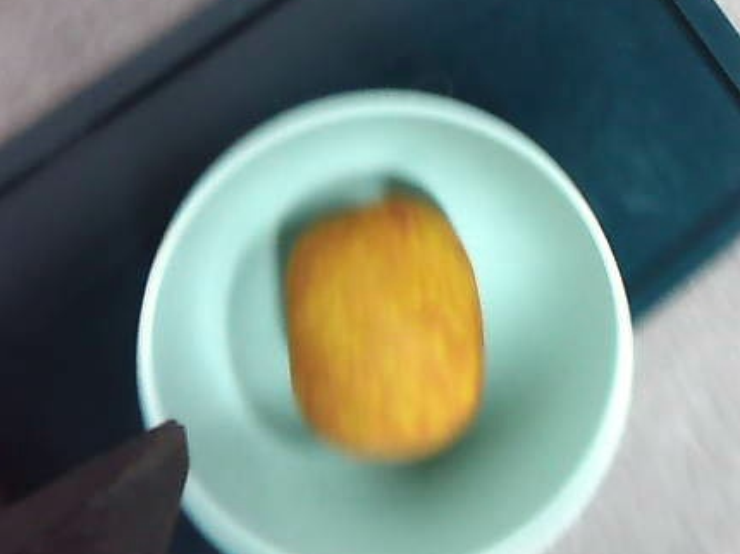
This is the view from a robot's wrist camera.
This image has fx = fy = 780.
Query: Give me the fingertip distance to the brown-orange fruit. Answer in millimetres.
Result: ~89 mm
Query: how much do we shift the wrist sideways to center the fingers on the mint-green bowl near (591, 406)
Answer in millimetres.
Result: 29 mm right
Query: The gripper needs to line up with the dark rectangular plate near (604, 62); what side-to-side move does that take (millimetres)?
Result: 42 mm right
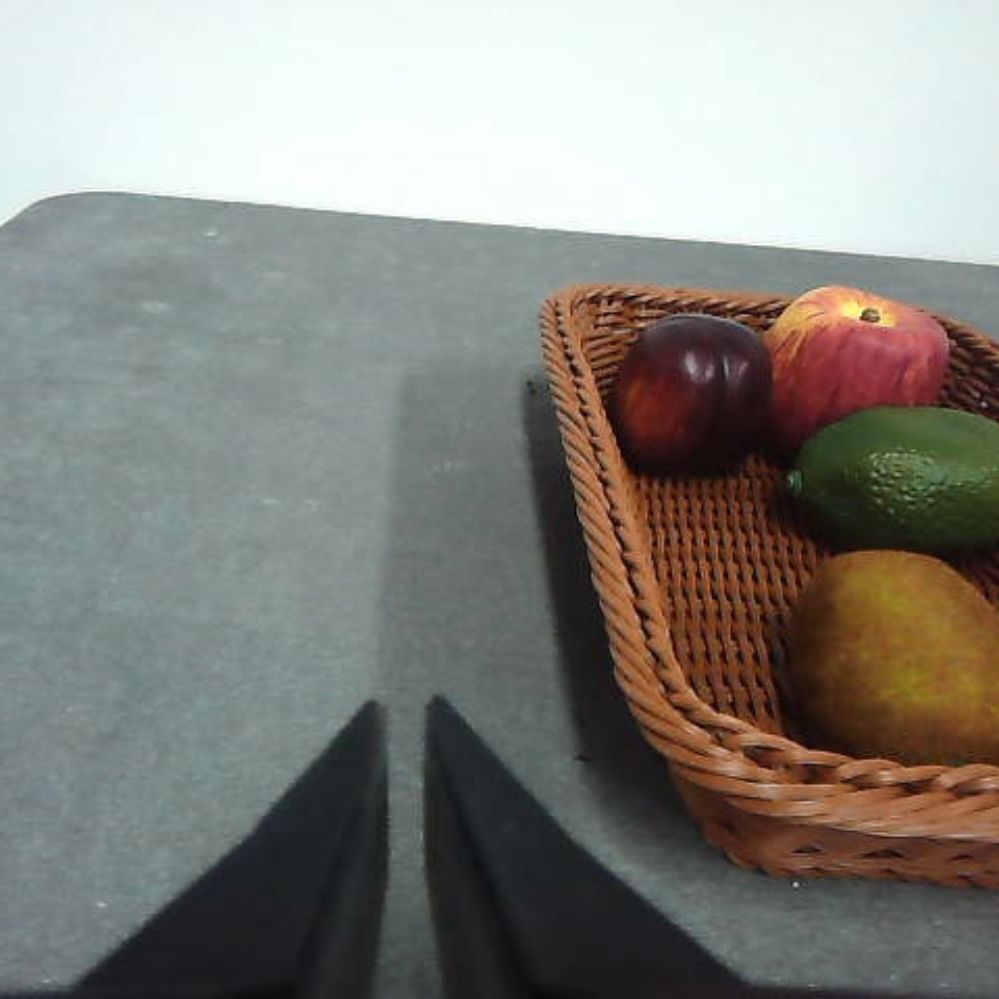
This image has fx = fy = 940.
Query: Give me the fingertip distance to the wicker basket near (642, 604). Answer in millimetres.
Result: ~133 mm
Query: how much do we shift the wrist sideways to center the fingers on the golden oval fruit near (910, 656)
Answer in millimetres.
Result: 130 mm right
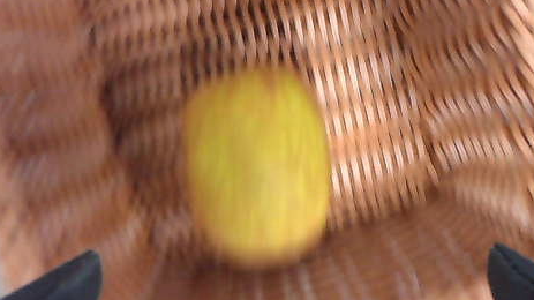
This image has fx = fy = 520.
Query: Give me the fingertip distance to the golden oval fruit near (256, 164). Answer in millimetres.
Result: ~70 mm
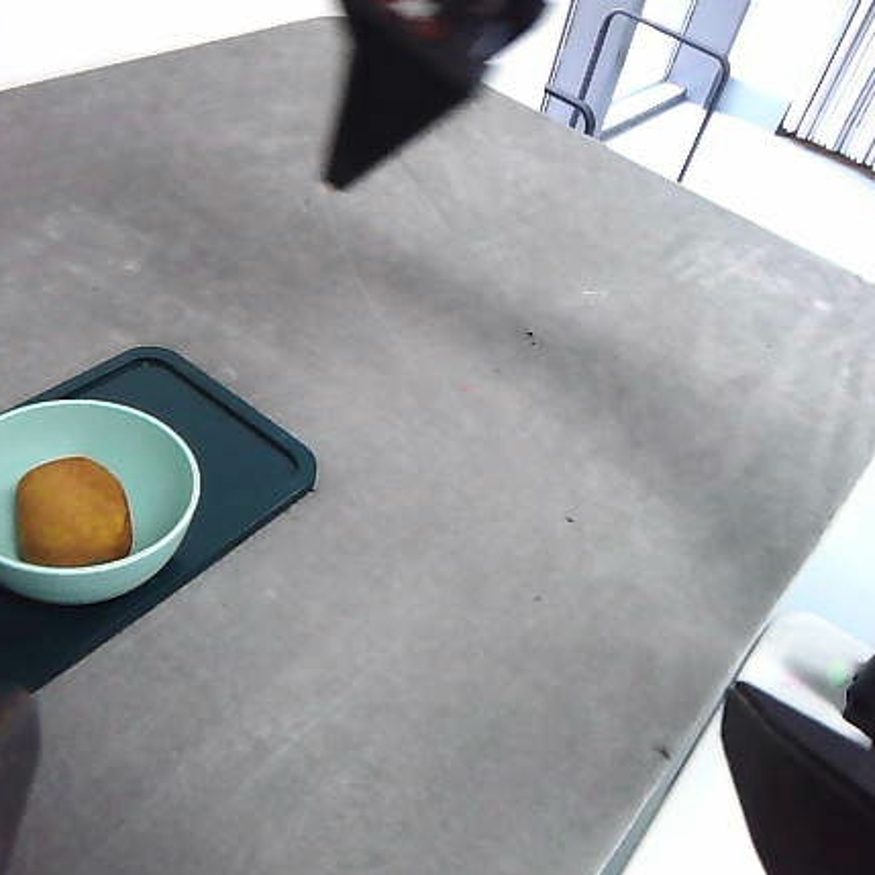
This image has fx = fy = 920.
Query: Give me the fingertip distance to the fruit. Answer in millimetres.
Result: ~374 mm
